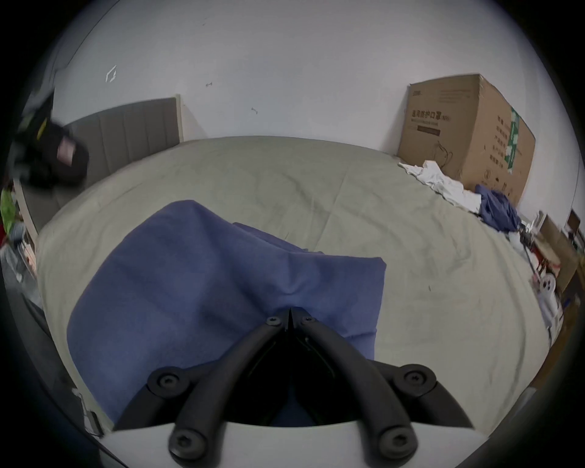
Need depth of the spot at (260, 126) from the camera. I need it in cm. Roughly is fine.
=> about 95 cm
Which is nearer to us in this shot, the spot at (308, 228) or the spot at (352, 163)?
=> the spot at (308, 228)
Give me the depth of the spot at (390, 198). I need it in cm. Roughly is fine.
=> about 31 cm
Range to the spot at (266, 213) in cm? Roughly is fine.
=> about 23 cm
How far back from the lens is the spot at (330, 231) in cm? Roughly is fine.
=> about 21 cm
